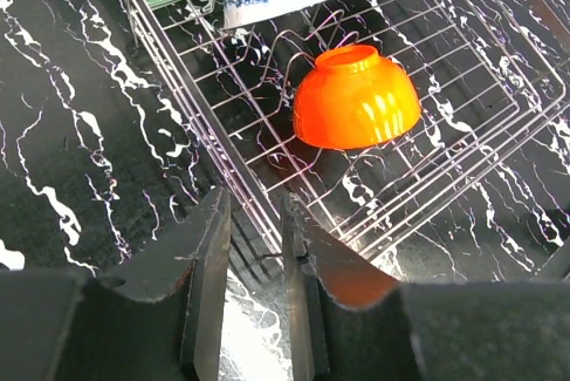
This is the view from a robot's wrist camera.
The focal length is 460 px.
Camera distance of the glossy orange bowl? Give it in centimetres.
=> approximately 36.0 cm
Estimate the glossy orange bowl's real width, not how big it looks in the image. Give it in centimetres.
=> approximately 10.1 cm
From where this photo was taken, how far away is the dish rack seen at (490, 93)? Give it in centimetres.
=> approximately 57.4 cm
